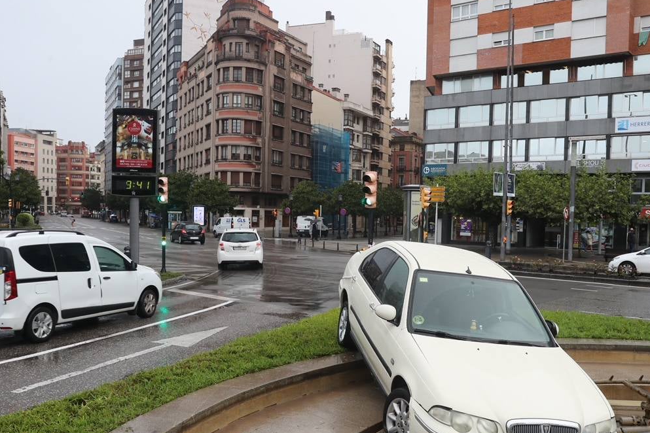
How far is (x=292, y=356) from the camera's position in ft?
24.1

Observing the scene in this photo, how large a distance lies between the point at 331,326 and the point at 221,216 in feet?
211

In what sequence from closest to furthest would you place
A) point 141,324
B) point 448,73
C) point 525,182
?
point 141,324
point 525,182
point 448,73

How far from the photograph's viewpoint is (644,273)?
72.2ft

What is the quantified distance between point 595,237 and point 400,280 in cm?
4104

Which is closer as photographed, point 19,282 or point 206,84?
point 19,282

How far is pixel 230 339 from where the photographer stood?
384 inches

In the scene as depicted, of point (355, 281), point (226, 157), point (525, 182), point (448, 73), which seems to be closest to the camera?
point (355, 281)

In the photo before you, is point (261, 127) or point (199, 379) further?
point (261, 127)

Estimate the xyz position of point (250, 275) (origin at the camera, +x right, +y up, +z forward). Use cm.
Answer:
(-265, -210, 2147)

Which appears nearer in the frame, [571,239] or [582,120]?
[571,239]

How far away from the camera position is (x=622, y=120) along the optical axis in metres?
41.5

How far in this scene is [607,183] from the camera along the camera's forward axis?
34.9 m

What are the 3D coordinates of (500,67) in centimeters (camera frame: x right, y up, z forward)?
(1369, 1158, 4693)

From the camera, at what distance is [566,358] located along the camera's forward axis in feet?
17.1

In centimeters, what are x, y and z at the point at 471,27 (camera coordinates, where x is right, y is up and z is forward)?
(1188, 1528, 4896)

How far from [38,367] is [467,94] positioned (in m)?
45.3

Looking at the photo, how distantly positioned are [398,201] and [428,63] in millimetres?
27651

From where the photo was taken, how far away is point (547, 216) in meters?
35.6

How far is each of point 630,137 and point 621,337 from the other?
37063 millimetres

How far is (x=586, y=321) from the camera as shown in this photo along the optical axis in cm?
1028

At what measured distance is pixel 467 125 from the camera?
4890 centimetres

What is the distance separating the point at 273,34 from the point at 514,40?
130 feet
